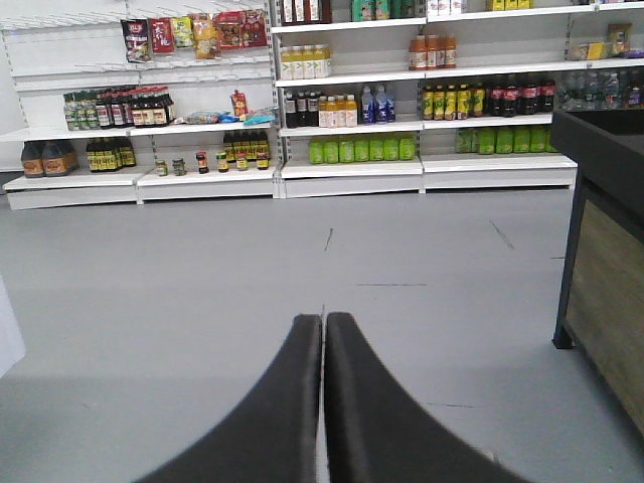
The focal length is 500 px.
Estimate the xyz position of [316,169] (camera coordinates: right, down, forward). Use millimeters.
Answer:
(-28, -371, 3170)

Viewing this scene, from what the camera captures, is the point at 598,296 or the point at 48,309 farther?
the point at 48,309

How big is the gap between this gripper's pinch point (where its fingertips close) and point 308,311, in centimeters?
179.3

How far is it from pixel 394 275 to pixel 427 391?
72.3cm

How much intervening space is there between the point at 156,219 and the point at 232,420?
9.860ft

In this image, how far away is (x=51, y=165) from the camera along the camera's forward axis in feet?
10.804

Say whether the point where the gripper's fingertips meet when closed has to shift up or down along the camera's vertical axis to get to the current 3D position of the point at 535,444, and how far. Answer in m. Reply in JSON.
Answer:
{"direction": "down", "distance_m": 0.510}

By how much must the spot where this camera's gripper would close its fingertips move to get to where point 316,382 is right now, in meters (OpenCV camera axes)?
(-0.001, -0.003, -0.032)

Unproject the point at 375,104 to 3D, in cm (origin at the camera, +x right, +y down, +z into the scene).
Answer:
(33.4, -75.3, 303.2)

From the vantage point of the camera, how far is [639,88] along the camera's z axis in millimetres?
2847

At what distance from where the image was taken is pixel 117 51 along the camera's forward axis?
3.251 metres

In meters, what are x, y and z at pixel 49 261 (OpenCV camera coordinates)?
(-1.339, 0.165, 2.482)

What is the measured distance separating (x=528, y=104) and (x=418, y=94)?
671 mm

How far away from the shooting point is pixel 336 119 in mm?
3025

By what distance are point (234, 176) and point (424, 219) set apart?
123.1 cm

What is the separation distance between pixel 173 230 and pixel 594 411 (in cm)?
214.2

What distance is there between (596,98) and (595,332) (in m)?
2.128

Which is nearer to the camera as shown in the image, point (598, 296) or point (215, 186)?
point (598, 296)

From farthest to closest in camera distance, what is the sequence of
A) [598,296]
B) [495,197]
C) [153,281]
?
[495,197] → [153,281] → [598,296]

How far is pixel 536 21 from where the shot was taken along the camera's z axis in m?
3.002

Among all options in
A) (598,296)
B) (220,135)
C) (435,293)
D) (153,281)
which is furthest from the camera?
(220,135)

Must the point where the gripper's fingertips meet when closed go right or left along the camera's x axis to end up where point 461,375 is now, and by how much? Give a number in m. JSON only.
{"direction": "right", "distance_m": 0.421}

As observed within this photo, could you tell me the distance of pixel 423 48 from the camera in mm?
2943

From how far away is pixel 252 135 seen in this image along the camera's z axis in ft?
10.943

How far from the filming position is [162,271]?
228.4 cm

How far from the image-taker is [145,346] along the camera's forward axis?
174.4 cm

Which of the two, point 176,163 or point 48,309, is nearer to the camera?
point 48,309
